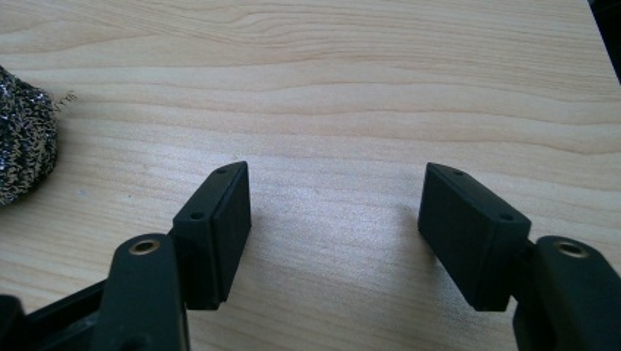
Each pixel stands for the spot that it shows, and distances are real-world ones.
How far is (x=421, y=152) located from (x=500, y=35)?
9.0 centimetres

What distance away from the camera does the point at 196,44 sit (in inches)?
6.03

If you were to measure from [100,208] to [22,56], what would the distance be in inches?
3.82

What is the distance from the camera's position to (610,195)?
118 mm

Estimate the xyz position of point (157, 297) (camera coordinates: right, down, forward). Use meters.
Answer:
(-0.025, 0.020, 0.051)

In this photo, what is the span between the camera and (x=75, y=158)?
0.12 m

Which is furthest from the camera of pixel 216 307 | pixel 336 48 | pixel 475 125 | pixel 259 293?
pixel 336 48

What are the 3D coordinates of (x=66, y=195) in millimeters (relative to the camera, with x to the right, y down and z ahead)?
(-88, 7, 114)

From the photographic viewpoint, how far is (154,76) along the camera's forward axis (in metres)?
0.14

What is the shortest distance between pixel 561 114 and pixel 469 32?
0.197ft

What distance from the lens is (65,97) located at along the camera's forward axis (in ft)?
0.45

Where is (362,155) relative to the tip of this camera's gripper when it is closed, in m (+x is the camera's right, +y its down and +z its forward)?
(0.012, -0.014, 0.012)

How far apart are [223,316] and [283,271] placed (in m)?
0.02

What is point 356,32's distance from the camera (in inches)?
6.30

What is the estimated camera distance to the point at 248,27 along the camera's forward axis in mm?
160

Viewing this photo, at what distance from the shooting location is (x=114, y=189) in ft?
0.38

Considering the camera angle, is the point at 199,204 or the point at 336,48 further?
the point at 336,48

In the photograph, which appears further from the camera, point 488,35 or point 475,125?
point 488,35

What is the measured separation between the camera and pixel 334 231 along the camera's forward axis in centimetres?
10.9

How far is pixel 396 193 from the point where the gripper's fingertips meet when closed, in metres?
0.02

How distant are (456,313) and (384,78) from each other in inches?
3.94

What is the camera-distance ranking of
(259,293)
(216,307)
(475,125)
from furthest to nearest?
(475,125)
(259,293)
(216,307)

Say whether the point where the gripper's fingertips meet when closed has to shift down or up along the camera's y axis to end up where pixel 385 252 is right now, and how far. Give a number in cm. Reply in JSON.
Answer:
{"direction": "down", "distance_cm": 1.9}

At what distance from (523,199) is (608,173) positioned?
39 mm

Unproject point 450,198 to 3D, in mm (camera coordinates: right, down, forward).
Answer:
(35, 6, 80)

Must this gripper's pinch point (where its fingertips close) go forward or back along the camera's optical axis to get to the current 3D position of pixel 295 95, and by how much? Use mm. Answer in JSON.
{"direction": "forward", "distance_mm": 26}
